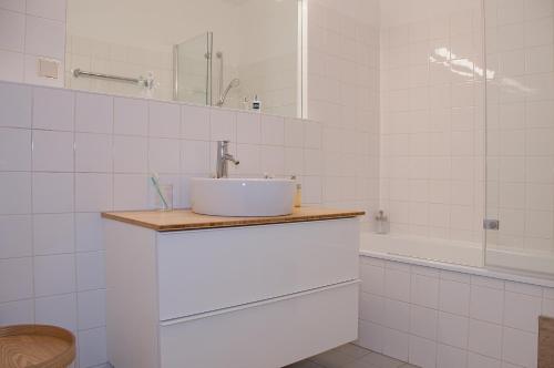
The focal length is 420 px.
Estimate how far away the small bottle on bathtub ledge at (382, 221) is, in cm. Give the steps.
Endpoints: (380, 209), (382, 234)
True size ≈ 17.1 cm
Size in the image = √((382 − 380)² + (234 − 209)²) = 25 px
Distance from the camera = focal length × true size ÷ size in the image = 420 × 17.1 ÷ 25 = 287.3 cm
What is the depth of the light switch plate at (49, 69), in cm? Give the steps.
Endpoints: (38, 68), (59, 68)
True size ≈ 8.0 cm
Size in the image = 59 − 38 = 21 px
Distance from the camera = focal length × true size ÷ size in the image = 420 × 8.0 ÷ 21 = 160.0 cm
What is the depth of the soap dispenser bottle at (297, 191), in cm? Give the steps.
Endpoints: (295, 175), (298, 207)
True size ≈ 16.5 cm
Size in the image = √((298 − 295)² + (207 − 175)²) = 32 px
Distance from the camera = focal length × true size ÷ size in the image = 420 × 16.5 ÷ 32 = 216.6 cm
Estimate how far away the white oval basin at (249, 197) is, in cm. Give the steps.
Endpoints: (190, 197), (295, 197)
True size ≈ 37.5 cm
Size in the image = 295 − 190 = 105 px
Distance from the camera = focal length × true size ÷ size in the image = 420 × 37.5 ÷ 105 = 150.0 cm
